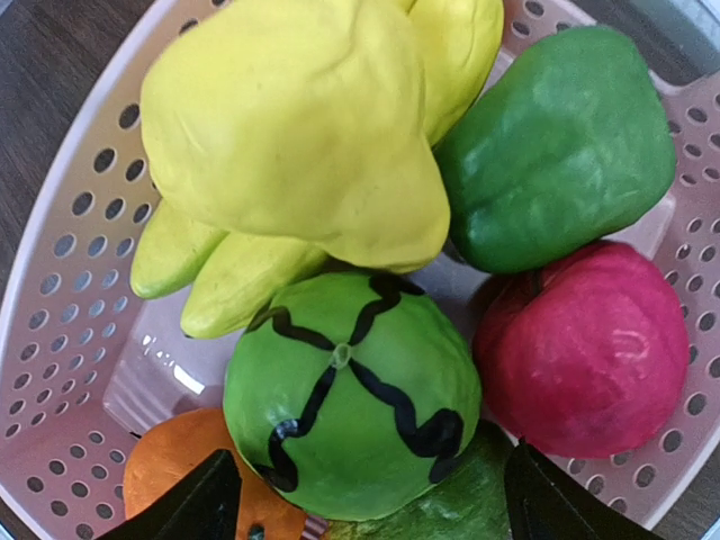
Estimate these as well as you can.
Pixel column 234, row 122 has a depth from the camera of 6.9 centimetres.
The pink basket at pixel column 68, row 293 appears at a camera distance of 10.5 centimetres.
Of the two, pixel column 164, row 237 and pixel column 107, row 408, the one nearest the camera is pixel column 164, row 237.
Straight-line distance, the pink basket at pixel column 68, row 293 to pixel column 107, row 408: 10.2 centimetres.
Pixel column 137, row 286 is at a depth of 11.9 centimetres.
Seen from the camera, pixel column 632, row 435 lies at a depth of 9.1 centimetres.
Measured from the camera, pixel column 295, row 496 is 8.6 centimetres away.
